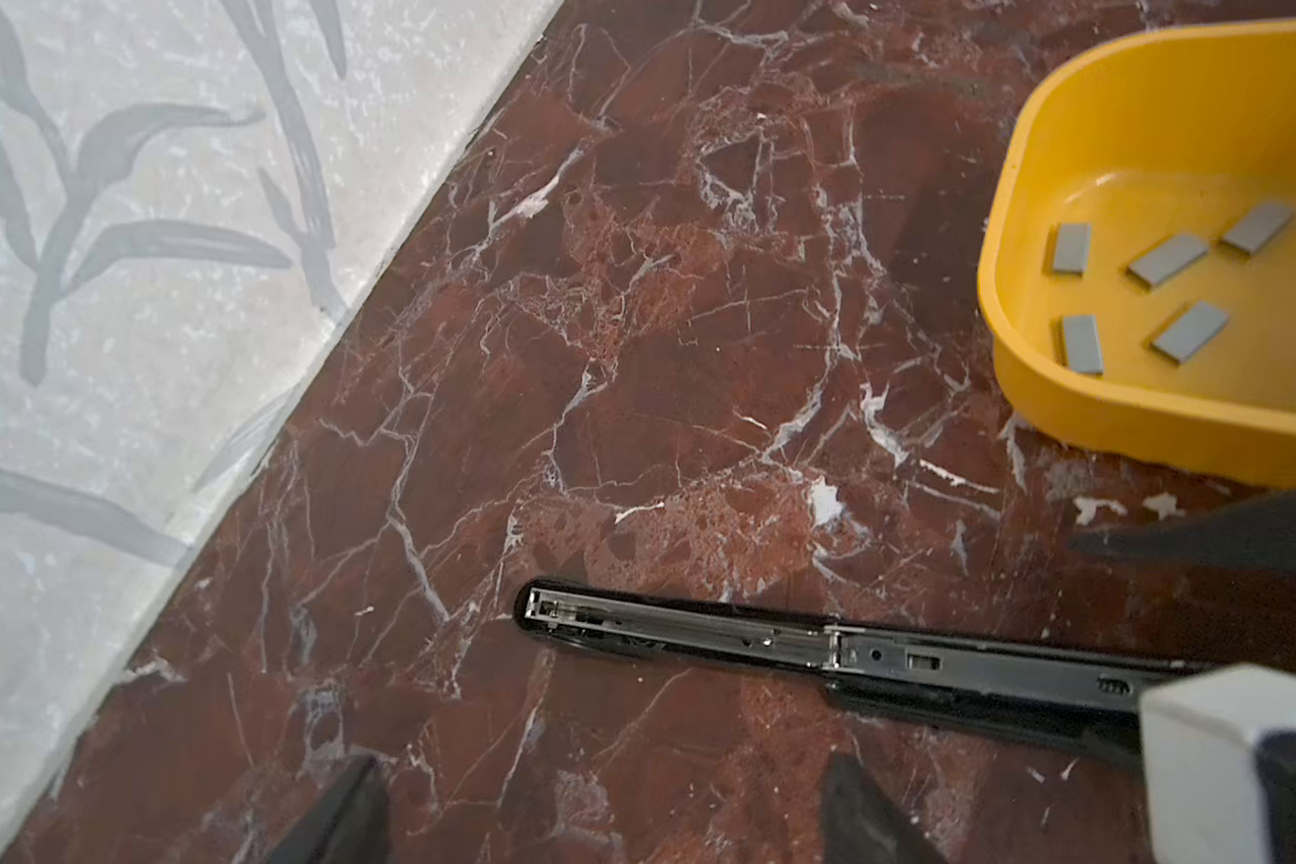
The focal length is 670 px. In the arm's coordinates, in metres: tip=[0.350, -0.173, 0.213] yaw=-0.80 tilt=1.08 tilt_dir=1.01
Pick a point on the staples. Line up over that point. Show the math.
Staples: pixel (1167, 259)
Spot straight below the gripper: (814, 835)
Error right in the picture ≈ 0.184 m
Error up in the picture ≈ 0.196 m
Picture right, in the arm's axes = (cos(yaw), sin(yaw)) = (cos(-0.80), sin(-0.80)) = (0.697, -0.717)
Picture up, in the arm's axes = (-sin(yaw), cos(yaw)) = (0.717, 0.697)
Move = error right × picture right + error up × picture up = 0.184 × (0.697, -0.717) + 0.196 × (0.717, 0.697) = (0.269, 0.005) m
Target = tip + move = (0.350, -0.173) + (0.269, 0.005) = (0.619, -0.168) m
Length of the move = √(0.269² + 0.005²) = 0.269 m
Lined up already (within 0.02 m)? 0.269 ≥ 0.02, so no
